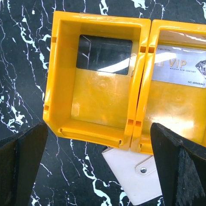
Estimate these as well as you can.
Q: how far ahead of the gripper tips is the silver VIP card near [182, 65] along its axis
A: ~14.3 centimetres.
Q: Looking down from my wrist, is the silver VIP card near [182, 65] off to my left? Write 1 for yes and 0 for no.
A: 0
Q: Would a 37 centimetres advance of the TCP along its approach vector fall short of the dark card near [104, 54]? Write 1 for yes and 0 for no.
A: 0
